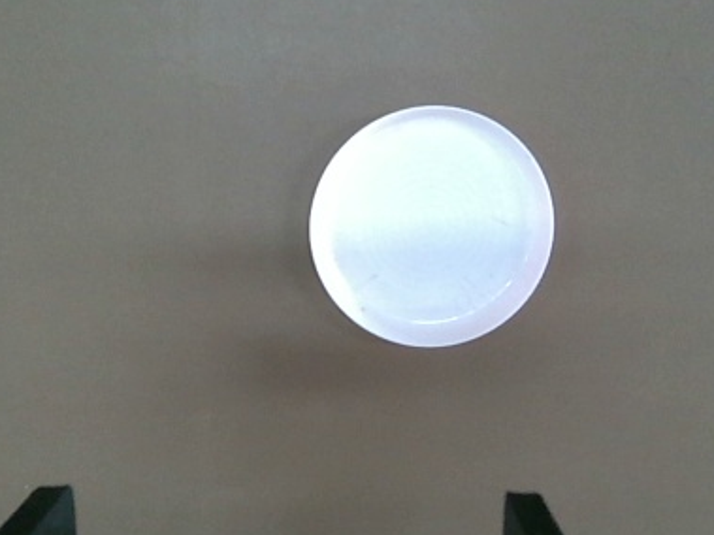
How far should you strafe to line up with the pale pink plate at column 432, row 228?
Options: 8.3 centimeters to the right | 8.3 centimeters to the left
8.3 centimeters to the right
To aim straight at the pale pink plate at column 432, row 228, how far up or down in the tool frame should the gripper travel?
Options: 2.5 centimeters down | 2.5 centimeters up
2.5 centimeters up
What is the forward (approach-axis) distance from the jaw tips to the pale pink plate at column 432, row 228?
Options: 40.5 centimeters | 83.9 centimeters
40.5 centimeters
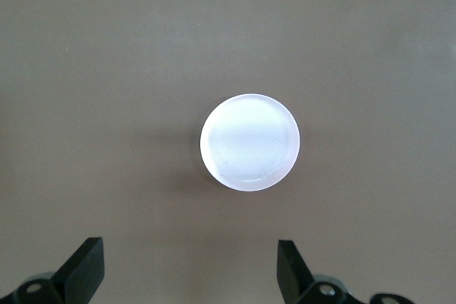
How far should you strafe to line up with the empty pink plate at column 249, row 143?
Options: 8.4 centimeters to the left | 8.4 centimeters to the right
8.4 centimeters to the right
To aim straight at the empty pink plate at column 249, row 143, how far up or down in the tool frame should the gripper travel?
0.5 centimeters up
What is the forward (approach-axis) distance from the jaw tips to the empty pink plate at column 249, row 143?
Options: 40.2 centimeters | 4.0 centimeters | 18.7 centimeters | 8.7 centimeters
40.2 centimeters
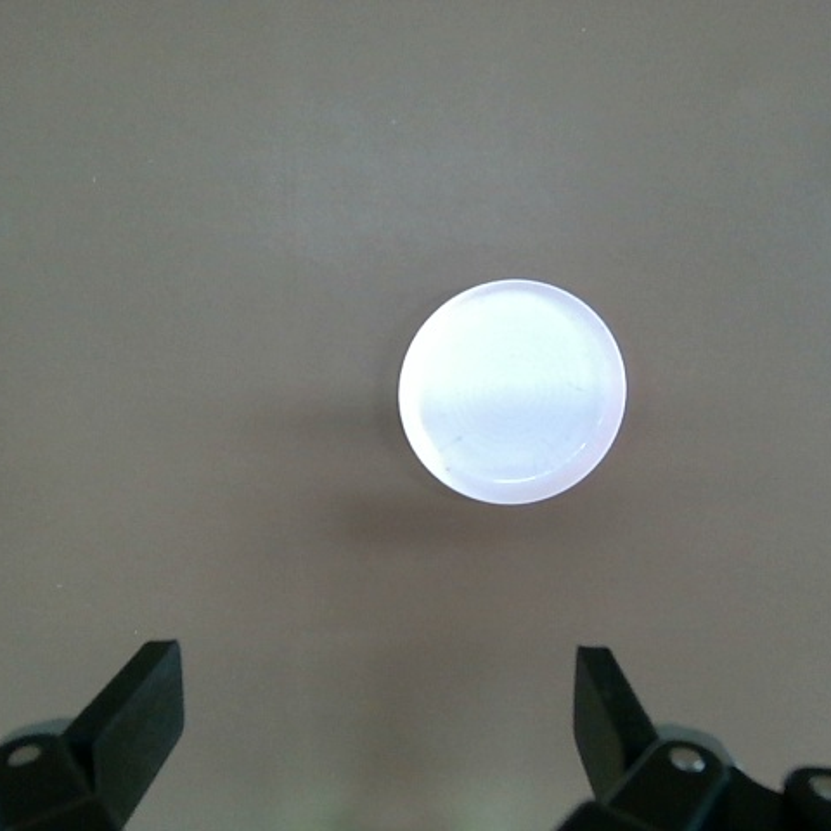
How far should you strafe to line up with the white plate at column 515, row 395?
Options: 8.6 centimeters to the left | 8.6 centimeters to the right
8.6 centimeters to the right
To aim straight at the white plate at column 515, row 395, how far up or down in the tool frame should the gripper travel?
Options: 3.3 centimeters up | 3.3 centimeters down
3.3 centimeters up
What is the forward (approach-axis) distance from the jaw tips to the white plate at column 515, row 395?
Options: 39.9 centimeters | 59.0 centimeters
39.9 centimeters
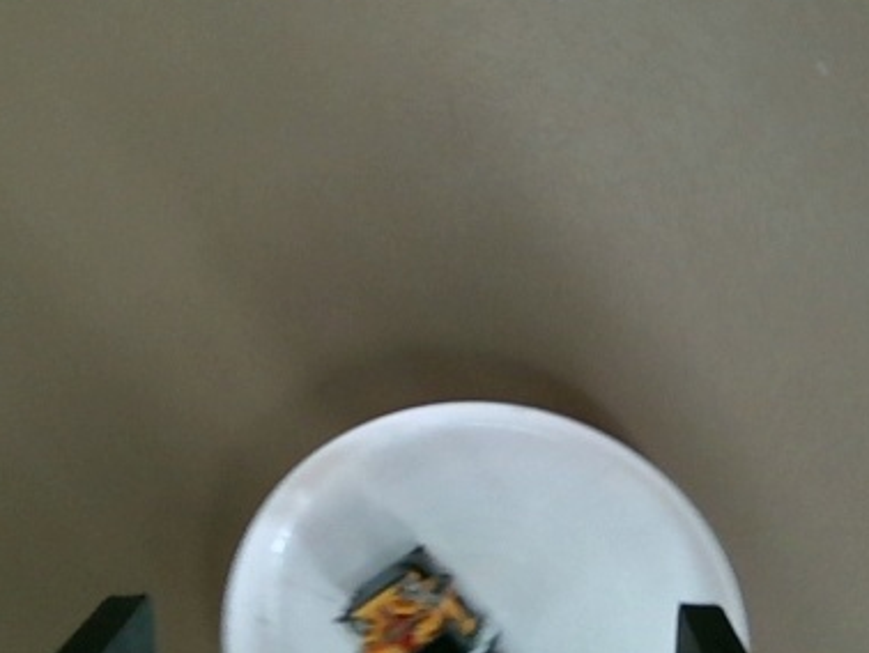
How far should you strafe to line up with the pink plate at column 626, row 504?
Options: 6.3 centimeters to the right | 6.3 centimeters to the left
6.3 centimeters to the right
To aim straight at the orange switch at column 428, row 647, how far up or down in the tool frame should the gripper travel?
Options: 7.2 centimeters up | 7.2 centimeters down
7.2 centimeters down
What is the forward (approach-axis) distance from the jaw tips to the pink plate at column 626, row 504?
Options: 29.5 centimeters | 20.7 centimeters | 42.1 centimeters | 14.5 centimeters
14.5 centimeters
